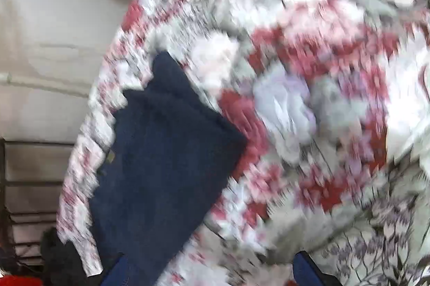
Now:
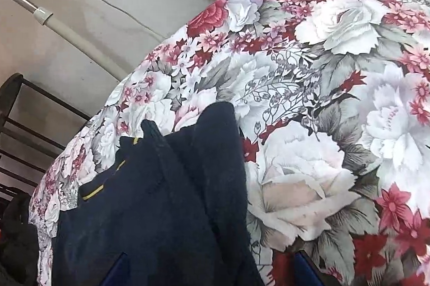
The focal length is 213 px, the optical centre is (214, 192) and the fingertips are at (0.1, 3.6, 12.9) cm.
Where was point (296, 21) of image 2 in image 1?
out of view
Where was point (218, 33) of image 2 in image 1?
[142, 21]
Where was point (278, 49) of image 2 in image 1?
[178, 11]
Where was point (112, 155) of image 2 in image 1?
[110, 131]
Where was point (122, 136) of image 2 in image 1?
[112, 113]
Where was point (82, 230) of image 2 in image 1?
[109, 196]
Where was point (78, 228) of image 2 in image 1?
[106, 199]
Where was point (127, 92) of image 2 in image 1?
[101, 86]
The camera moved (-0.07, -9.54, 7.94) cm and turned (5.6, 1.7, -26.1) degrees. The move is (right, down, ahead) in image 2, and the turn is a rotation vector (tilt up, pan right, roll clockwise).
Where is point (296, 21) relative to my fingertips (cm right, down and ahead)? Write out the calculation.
Same point in image 1: out of view, so can't triangulate
Depth: about 13.0 cm
Right of the camera: about 7.2 cm
Down from the camera: about -15.0 cm
Offset = (right, down, depth) - fingertips = (7.2, -15.0, 13.0) - (0.1, 3.6, 12.9) = (7.1, -18.6, 0.1) cm
Would the fingertips close on that exact spot? no
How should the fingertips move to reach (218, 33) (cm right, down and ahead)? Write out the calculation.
Same point in image 1: (142, 21)
Lens distortion: too large to triangulate
Depth: about 17.0 cm
Right of the camera: about 0.4 cm
Down from the camera: about -16.0 cm
Offset = (right, down, depth) - fingertips = (0.4, -16.0, 17.0) - (0.1, 3.6, 12.9) = (0.3, -19.6, 4.1) cm
Would the fingertips close on that exact spot? no
